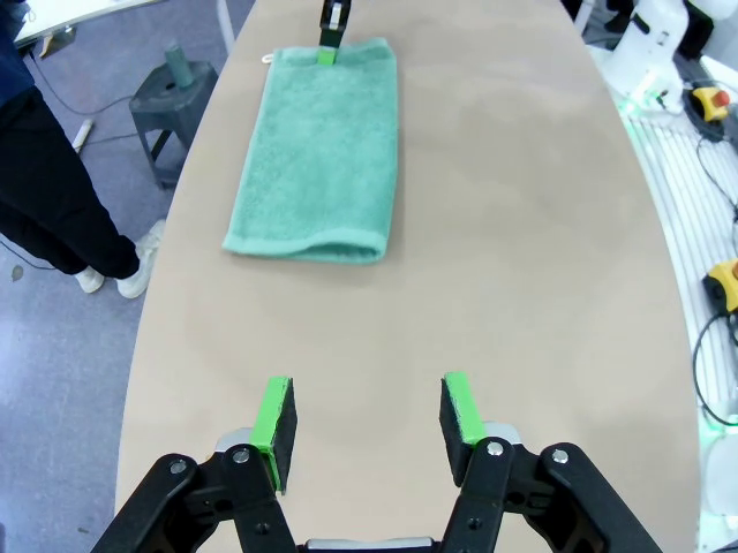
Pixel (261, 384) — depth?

about 364 mm

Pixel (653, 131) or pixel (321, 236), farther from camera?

pixel (653, 131)

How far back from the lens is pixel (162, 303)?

about 394 mm

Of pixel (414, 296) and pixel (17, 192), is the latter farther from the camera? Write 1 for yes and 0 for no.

1

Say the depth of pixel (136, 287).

about 1329 mm

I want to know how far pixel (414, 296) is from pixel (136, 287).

about 1268 mm

